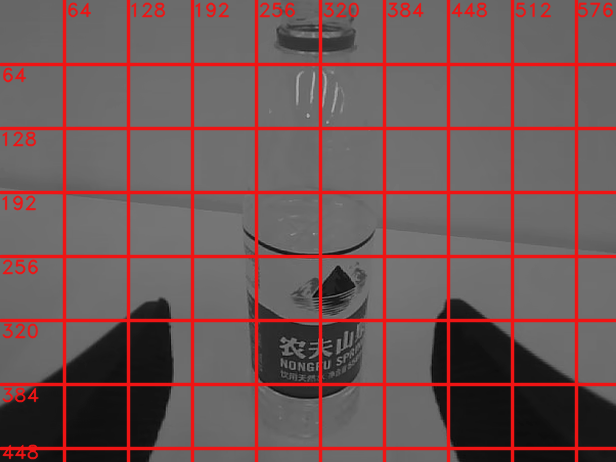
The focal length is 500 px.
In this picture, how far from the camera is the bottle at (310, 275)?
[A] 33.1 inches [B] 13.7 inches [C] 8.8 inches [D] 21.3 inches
[C] 8.8 inches
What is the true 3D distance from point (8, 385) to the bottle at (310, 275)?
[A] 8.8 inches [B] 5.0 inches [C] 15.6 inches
[A] 8.8 inches
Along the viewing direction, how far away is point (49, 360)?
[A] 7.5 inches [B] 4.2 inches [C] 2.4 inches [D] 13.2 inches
[D] 13.2 inches
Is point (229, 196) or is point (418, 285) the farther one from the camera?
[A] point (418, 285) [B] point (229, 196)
[B] point (229, 196)
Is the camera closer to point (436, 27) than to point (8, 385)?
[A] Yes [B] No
[B] No
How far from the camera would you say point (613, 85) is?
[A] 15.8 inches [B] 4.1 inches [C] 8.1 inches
[A] 15.8 inches
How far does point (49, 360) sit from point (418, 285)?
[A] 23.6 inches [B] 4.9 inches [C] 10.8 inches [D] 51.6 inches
[C] 10.8 inches
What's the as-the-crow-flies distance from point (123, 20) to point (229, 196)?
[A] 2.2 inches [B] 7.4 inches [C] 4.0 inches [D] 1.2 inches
[B] 7.4 inches
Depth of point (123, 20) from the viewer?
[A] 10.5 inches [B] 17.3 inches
[B] 17.3 inches
